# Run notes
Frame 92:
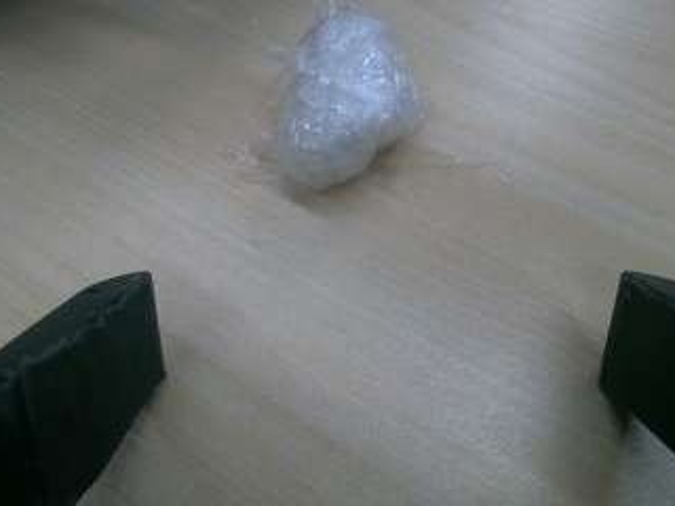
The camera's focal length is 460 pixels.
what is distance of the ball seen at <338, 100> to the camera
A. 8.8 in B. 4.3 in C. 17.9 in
B
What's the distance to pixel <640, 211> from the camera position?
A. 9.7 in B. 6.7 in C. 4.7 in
C
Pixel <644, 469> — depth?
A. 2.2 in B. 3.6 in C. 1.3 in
B
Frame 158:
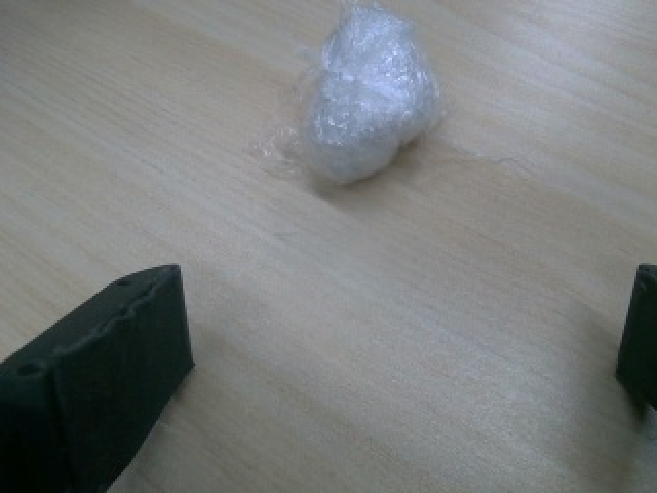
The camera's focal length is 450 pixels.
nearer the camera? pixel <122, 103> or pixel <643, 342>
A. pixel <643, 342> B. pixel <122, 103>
A
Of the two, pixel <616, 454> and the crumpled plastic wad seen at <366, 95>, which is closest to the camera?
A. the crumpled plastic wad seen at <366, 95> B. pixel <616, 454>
B
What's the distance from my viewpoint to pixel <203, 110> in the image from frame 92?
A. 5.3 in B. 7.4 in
A
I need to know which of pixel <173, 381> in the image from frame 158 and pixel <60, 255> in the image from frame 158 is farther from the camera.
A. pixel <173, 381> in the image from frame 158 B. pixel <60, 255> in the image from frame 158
B
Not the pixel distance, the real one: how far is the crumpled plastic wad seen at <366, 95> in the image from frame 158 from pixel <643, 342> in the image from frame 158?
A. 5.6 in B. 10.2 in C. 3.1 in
C
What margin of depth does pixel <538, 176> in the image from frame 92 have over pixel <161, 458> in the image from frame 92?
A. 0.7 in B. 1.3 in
B
